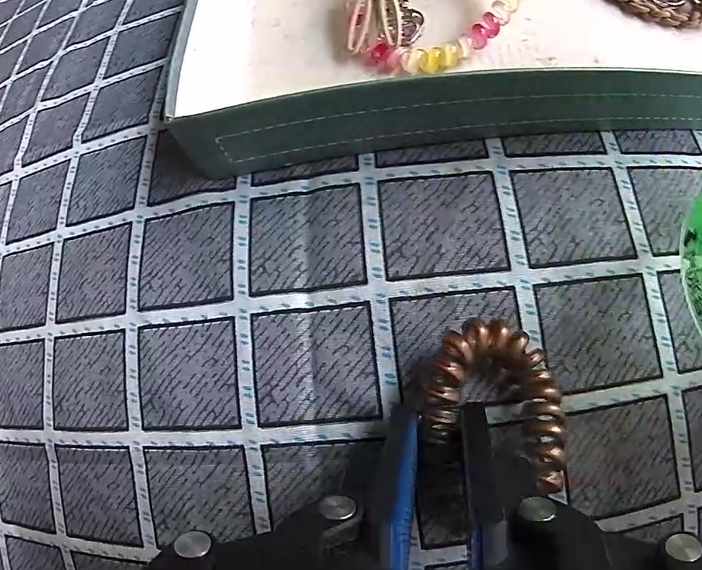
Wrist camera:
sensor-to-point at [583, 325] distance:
13 cm
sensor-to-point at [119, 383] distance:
15 cm
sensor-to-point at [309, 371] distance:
14 cm
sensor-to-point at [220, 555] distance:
7 cm
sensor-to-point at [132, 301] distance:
15 cm
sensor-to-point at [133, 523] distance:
13 cm
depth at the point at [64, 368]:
15 cm
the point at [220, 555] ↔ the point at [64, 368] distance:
12 cm
